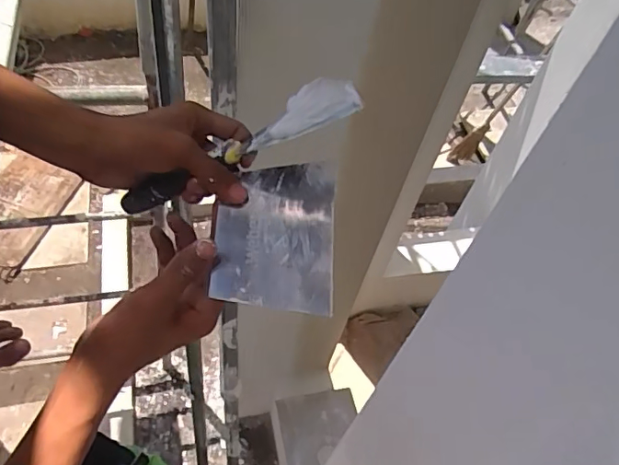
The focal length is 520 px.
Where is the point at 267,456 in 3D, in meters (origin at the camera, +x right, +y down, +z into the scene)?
(-0.168, 0.869, 2.010)

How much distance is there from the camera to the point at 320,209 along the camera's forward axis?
0.392 metres

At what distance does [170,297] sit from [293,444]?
1588 millimetres

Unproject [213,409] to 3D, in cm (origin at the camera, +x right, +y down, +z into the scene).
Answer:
(-40.1, 73.5, 213.6)

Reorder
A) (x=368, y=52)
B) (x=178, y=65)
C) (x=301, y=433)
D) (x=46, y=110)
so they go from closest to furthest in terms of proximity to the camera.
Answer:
(x=46, y=110)
(x=178, y=65)
(x=368, y=52)
(x=301, y=433)

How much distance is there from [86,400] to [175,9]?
1.645 ft

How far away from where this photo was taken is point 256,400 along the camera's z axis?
2039mm

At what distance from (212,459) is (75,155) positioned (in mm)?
1914

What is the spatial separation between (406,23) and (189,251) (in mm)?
1008

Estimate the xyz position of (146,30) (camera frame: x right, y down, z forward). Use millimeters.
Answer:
(-307, -379, 959)

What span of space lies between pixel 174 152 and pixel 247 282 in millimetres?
110

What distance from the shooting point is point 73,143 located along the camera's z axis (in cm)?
36.3

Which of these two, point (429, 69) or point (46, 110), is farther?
point (429, 69)

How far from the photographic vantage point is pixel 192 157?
382mm

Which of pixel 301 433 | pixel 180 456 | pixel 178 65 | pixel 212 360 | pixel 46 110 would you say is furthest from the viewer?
pixel 212 360

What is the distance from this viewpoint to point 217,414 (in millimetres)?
2105

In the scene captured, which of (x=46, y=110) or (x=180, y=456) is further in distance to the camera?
(x=180, y=456)

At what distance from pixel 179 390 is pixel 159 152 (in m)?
1.939

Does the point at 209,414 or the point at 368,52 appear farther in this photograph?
the point at 209,414

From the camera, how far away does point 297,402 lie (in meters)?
1.762

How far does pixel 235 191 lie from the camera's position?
38.7 cm

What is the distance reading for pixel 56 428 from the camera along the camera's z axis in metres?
0.332

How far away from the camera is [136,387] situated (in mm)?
2132
